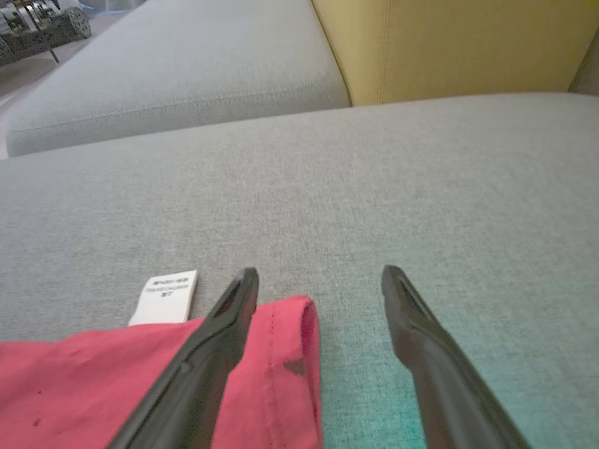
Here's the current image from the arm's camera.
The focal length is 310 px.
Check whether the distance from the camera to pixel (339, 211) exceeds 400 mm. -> nope
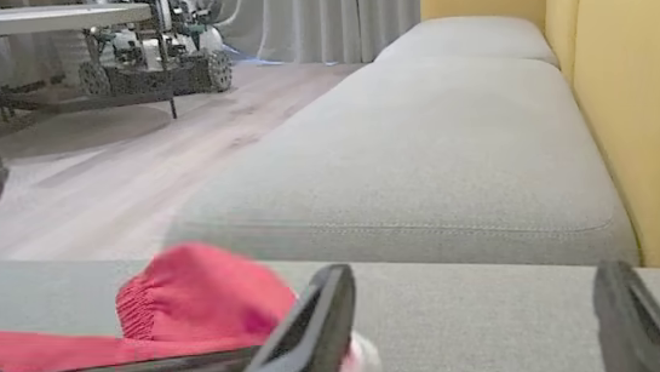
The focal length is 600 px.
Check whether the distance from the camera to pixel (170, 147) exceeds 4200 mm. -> nope
